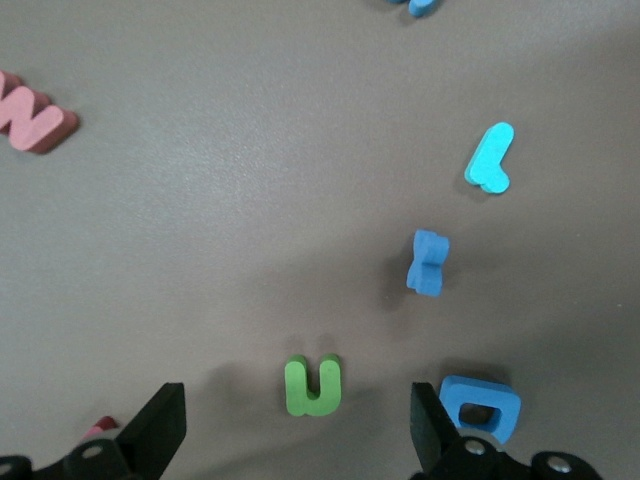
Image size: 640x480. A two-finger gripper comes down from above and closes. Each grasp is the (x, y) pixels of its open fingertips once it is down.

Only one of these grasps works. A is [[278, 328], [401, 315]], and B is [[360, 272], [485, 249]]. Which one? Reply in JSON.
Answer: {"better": "B", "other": "misses"}

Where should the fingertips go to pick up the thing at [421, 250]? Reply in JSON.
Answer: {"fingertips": [[384, 254], [460, 266]]}

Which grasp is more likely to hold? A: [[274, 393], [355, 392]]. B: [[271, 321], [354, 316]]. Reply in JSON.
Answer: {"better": "A", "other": "misses"}

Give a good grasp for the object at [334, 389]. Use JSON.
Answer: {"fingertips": [[263, 382], [365, 381]]}

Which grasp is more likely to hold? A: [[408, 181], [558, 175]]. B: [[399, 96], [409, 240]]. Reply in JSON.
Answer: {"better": "A", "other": "misses"}

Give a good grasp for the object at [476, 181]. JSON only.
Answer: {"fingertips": [[438, 158], [530, 161]]}

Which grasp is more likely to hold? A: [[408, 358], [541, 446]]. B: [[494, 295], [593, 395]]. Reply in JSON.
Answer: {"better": "A", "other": "misses"}

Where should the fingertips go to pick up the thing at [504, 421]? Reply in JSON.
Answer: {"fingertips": [[464, 469], [502, 339]]}

